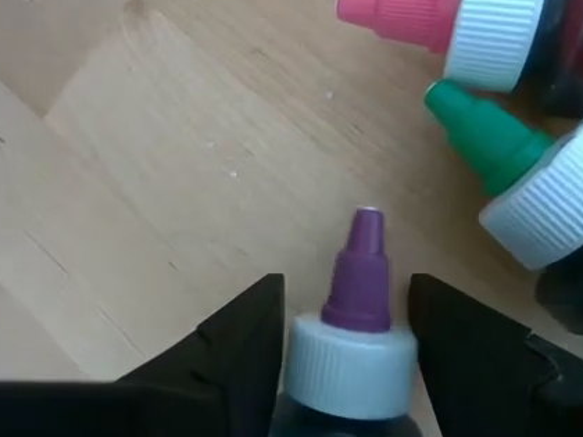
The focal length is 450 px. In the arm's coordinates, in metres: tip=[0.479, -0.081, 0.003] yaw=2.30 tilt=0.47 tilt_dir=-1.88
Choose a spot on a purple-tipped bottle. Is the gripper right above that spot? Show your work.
Purple-tipped bottle: at (343, 421)
Where the gripper would land: (346, 295)
Error right in the image ≈ 0.003 m
Error up in the image ≈ -0.020 m
Image right, in the arm's axes = (cos(yaw), sin(yaw)) = (cos(2.30), sin(2.30)) = (-0.666, 0.746)
Image up, in the arm's axes = (-sin(yaw), cos(yaw)) = (-0.746, -0.666)
Move = error right * image right + error up * image up = 0.003 * (-0.666, 0.746) + (-0.020) * (-0.746, -0.666) = (0.013, 0.016) m
Goal = tip + move = (0.479, -0.081) + (0.013, 0.016) = (0.492, -0.065) m
Length of the move = sqrt(0.013^2 + 0.016^2) = 0.021 m
Lined up (within 0.02 m)? 0.021 >= 0.02, so no
